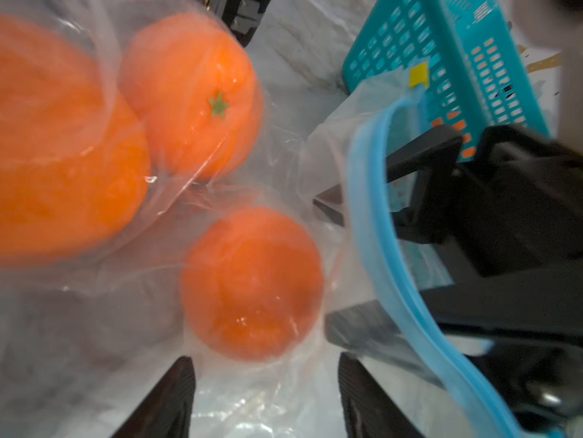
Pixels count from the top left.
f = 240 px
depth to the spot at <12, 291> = 9.0cm.
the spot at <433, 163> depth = 12.4cm.
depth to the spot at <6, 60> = 6.5cm.
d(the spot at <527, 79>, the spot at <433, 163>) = 34.6cm.
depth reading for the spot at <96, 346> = 10.3cm.
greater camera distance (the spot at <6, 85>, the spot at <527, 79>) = The spot at <527, 79>.
